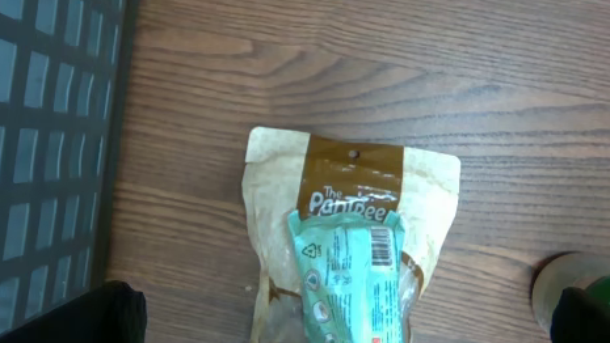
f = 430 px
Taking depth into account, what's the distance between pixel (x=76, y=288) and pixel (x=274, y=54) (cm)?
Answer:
20.2cm
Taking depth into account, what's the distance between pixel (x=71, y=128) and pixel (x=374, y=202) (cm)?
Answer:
18.5cm
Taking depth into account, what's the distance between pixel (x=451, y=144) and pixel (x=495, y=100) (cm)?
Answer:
4.6cm
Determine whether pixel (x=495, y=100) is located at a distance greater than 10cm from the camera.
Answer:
yes
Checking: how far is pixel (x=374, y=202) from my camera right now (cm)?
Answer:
28.7cm
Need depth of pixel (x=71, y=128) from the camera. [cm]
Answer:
24.4cm
